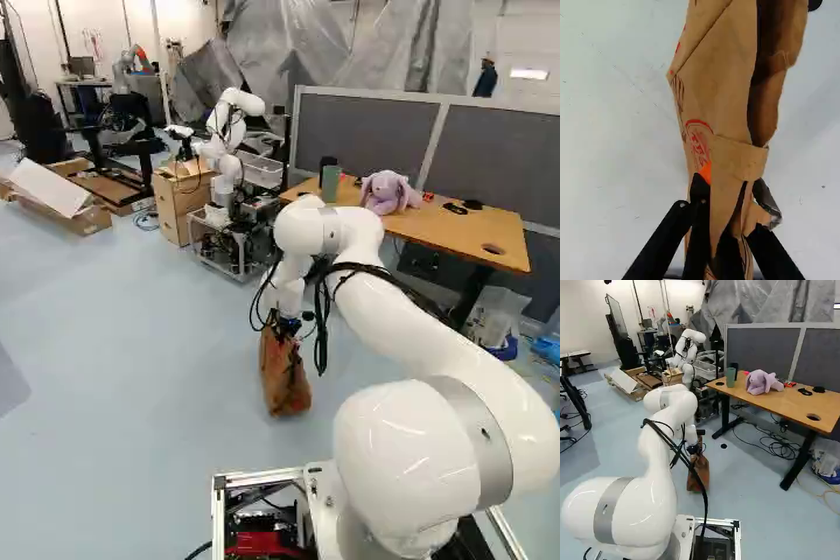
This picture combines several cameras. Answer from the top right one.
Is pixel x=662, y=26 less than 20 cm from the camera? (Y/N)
N
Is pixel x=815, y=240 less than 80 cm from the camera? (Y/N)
Y
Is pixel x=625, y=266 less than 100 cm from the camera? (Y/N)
Y
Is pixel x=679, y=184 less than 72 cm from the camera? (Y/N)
Y
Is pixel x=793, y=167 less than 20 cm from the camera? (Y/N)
N
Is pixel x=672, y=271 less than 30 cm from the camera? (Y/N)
N
